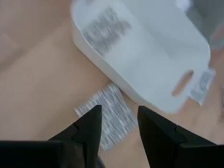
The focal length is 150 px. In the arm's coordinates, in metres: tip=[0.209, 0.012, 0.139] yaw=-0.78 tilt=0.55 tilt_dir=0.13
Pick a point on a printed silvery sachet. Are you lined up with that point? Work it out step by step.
Printed silvery sachet: at (106, 114)
Where the gripper would land: (79, 103)
Gap right in the picture ≈ 0.046 m
Gap up in the picture ≈ -0.019 m
Picture right, in the arm's axes = (cos(yaw), sin(yaw)) = (cos(-0.78), sin(-0.78)) = (0.711, -0.703)
Picture up, in the arm's axes = (-sin(yaw), cos(yaw)) = (0.703, 0.711)
Move = gap right × picture right + gap up × picture up = 0.046 × (0.711, -0.703) + (-0.019) × (0.703, 0.711) = (0.019, -0.046) m
Goal = tip + move = (0.209, 0.012) + (0.019, -0.046) = (0.228, -0.034) m
Distance to move = √(0.019² + (-0.046)²) = 0.050 m
Lined up (within 0.02 m)? 0.050 ≥ 0.02, so no
